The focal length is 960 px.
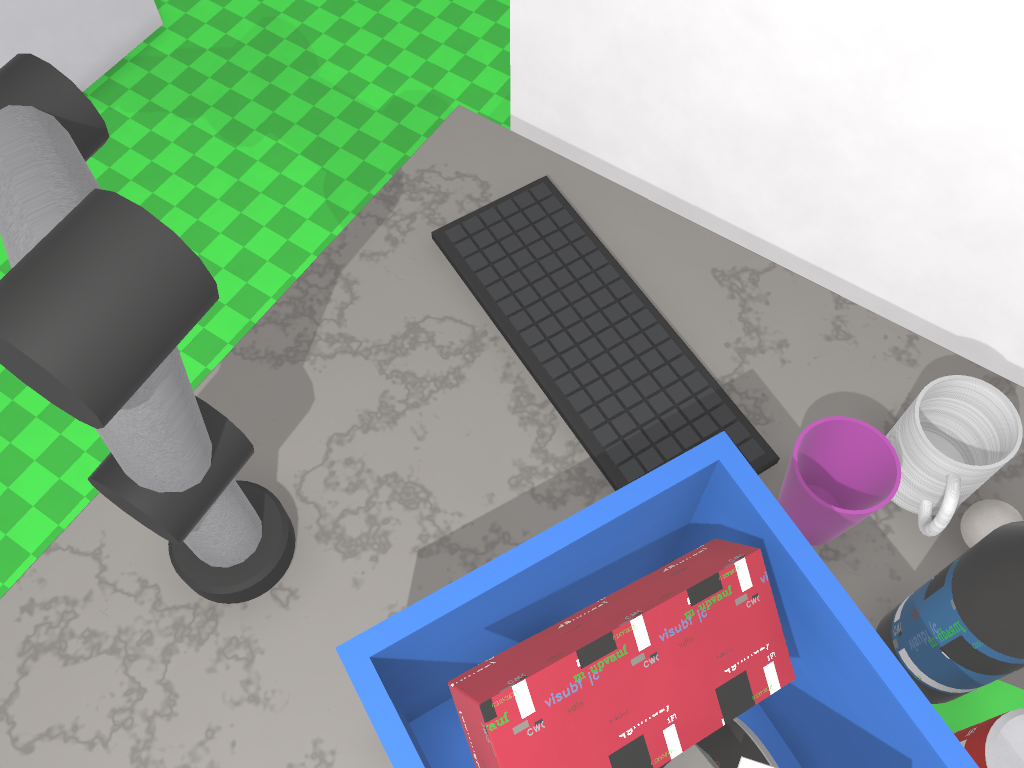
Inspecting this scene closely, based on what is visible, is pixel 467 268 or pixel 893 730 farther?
pixel 467 268

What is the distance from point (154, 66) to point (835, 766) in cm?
179.7

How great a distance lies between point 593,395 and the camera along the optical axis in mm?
826

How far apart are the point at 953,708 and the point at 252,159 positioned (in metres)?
1.497

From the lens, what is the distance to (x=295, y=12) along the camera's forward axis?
1.976 m

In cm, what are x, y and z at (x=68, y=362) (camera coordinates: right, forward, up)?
(-17.5, 38.1, 0.9)

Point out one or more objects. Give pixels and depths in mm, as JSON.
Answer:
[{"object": "cup", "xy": [838, 477], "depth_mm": 777}, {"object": "keyboard", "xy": [591, 336], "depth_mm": 857}]

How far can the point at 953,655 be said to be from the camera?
63.0 cm

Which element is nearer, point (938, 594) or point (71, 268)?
point (71, 268)

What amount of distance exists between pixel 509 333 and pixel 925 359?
372 mm

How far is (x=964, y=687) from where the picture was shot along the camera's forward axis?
0.666 meters

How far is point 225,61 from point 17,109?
1453 mm

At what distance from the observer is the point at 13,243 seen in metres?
0.443

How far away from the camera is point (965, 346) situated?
3.335ft

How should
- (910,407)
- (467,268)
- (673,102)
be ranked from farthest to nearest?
(673,102)
(467,268)
(910,407)

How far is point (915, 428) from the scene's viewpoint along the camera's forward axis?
2.388ft

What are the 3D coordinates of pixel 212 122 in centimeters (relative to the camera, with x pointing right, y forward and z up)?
(-57.0, 183.5, 49.7)

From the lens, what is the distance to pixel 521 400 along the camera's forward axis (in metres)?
0.844
